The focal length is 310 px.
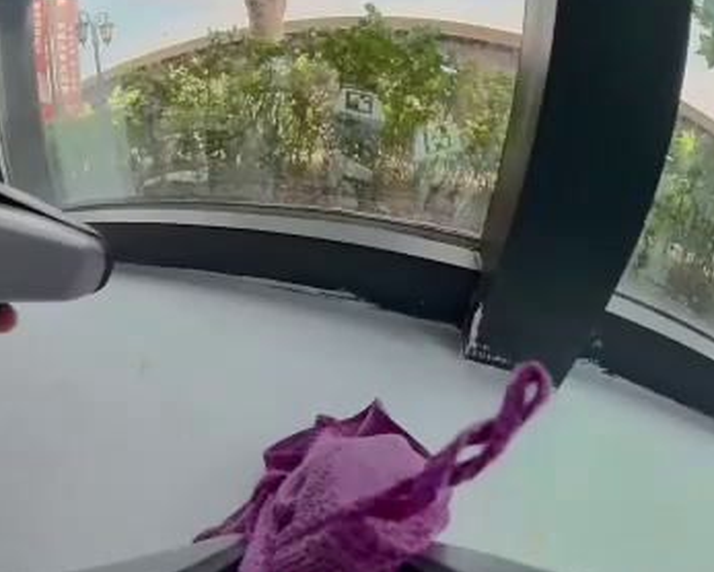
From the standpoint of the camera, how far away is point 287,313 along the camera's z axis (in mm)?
243

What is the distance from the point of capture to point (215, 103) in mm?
332

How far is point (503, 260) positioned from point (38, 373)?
0.326m

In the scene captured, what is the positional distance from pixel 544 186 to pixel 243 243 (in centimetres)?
23.4

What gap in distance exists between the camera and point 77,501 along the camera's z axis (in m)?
0.086

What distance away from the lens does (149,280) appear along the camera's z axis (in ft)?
0.929

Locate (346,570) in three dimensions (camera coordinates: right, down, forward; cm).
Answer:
(-0.1, 7.3, 5.9)

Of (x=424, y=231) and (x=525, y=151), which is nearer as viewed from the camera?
(x=525, y=151)

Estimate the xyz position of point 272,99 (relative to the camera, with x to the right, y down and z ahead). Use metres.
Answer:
(-0.083, -0.200, 0.317)

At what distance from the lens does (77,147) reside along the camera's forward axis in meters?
0.399

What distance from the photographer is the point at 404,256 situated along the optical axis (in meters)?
0.247

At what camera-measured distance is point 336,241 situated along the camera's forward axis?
0.258 meters

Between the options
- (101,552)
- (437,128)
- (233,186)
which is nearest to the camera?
(101,552)

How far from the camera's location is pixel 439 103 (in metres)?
0.280

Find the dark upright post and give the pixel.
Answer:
(573, 112)

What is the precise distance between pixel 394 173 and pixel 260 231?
14.1 cm

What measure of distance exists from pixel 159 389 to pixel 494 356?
0.720ft

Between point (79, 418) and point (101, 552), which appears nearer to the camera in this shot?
point (101, 552)
